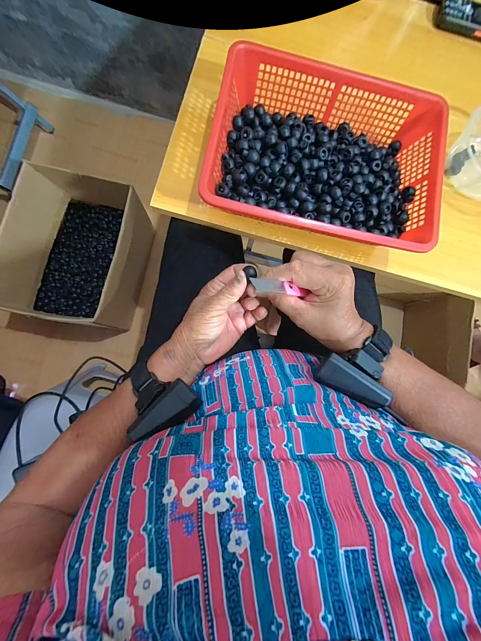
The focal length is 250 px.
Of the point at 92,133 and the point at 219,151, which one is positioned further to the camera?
the point at 92,133

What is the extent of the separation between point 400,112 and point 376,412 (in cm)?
40.6

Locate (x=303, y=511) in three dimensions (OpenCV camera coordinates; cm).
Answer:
(3.6, 10.8, 14.2)

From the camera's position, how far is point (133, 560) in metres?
0.133

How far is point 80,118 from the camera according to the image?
0.909 meters

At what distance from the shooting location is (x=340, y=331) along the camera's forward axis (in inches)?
10.53

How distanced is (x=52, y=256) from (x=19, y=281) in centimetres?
12.1

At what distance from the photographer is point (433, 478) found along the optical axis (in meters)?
0.156

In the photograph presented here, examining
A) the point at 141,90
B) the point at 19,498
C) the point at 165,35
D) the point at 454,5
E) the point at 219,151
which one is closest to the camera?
the point at 19,498

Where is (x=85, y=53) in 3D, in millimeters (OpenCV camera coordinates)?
(-470, -813, 765)

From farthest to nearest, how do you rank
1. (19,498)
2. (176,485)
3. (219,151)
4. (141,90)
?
(141,90), (219,151), (19,498), (176,485)

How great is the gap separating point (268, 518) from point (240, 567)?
25 mm

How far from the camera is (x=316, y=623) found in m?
0.116

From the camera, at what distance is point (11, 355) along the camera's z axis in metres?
0.781

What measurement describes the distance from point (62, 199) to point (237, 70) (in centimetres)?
63.2

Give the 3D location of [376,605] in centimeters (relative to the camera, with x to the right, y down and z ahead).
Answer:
(6.3, 13.2, 11.6)

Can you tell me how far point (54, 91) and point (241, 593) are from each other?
4.679 ft

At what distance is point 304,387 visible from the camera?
0.248 meters

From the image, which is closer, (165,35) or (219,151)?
(219,151)

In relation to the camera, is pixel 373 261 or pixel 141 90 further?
pixel 141 90

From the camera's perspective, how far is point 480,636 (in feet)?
0.343

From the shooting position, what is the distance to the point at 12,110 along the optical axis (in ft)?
2.965

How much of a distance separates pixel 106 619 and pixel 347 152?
1.578 feet
